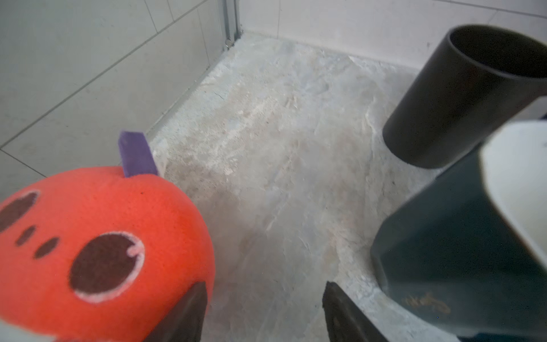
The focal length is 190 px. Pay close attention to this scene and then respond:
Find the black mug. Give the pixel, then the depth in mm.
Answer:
(461, 97), 153 mm

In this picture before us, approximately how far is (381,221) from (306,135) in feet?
0.371

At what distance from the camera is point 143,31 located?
0.753 ft

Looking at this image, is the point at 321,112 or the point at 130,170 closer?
the point at 130,170

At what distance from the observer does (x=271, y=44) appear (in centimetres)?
33.1

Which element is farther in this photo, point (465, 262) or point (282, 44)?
point (282, 44)

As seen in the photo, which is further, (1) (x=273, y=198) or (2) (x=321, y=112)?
(2) (x=321, y=112)

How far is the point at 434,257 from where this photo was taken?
0.094m

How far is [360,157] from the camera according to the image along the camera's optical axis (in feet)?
0.689

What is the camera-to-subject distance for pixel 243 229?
168mm

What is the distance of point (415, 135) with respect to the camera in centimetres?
19.3

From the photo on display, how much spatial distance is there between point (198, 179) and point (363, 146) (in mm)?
186

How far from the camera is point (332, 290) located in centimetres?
8.5

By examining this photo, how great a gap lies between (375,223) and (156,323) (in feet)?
0.568

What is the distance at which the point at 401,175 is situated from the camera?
7.86 inches

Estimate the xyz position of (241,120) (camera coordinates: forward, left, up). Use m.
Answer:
(0.237, 0.030, 0.069)

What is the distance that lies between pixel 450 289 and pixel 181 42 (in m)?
0.367

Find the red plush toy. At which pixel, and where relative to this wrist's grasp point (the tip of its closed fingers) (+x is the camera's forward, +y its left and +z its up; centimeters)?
(97, 251), offset (-1.8, 6.8, 2.3)

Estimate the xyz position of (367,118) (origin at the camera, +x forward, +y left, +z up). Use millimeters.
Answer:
(240, -128, 71)
